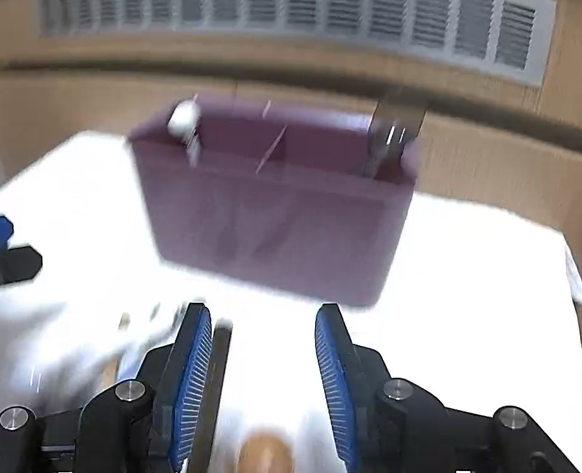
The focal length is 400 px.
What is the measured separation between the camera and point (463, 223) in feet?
1.14

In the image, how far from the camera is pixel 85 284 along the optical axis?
0.28 m

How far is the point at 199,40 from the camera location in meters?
0.35

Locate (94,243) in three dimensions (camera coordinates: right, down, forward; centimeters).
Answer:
(-17.0, 0.8, 31.3)

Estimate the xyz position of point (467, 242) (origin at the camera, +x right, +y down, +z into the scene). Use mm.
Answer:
(158, 7, 330)

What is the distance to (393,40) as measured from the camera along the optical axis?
0.30 m

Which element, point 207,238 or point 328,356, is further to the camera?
point 207,238

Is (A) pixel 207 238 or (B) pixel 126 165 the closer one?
(A) pixel 207 238

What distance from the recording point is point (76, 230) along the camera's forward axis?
1.068 ft

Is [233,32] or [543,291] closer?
[543,291]

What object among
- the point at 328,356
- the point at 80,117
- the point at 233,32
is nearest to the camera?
the point at 328,356

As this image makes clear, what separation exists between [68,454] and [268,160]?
237 mm

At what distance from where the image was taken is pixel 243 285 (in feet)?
0.94

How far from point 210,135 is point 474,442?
0.28 meters

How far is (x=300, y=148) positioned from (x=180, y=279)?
133 millimetres

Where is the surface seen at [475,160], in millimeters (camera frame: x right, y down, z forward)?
(176, -70, 341)

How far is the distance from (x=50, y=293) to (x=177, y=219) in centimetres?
12.5

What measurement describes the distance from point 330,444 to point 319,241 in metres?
0.12

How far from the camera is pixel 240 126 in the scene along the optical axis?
28.6 centimetres

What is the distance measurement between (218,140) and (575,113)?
31.9 centimetres

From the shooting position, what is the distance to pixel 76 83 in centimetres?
43.1

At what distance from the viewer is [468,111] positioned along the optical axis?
0.32 m

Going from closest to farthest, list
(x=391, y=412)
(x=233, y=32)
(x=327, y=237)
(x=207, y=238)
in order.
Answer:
(x=391, y=412) < (x=327, y=237) < (x=207, y=238) < (x=233, y=32)
